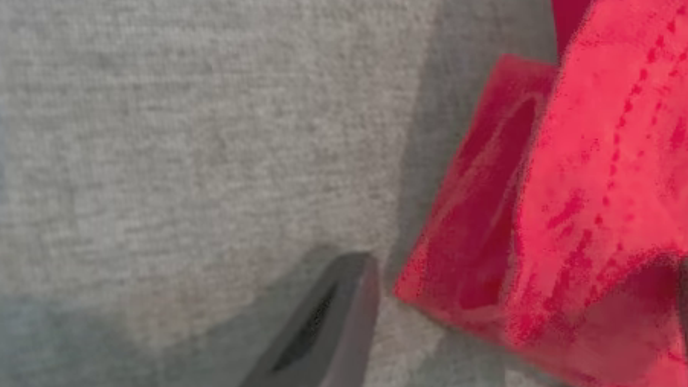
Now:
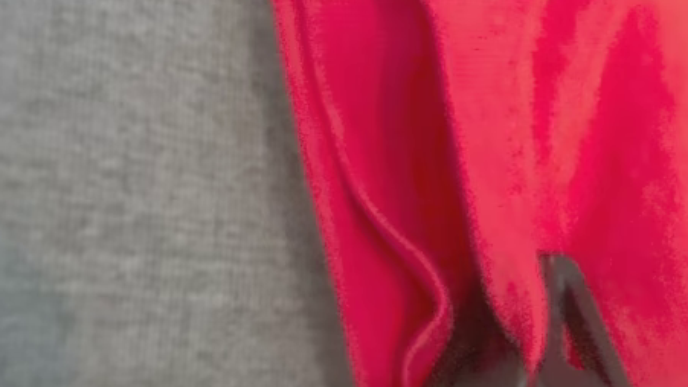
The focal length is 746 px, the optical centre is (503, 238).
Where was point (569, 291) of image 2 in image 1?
moved
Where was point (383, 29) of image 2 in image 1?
moved
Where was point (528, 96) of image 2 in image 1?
moved
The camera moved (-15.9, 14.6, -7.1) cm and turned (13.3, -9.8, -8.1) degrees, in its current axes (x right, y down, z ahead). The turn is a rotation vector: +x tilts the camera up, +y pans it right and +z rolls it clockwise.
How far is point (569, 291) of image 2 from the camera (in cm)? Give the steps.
In image 1: it moved, so can't triangulate
Depth ≈ 8.8 cm
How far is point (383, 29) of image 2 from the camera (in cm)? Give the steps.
In image 1: it moved, so can't triangulate
Depth ≈ 8.3 cm
